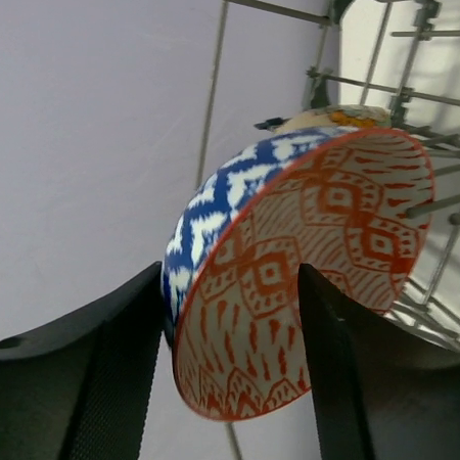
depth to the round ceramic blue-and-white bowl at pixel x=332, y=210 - 170 mm
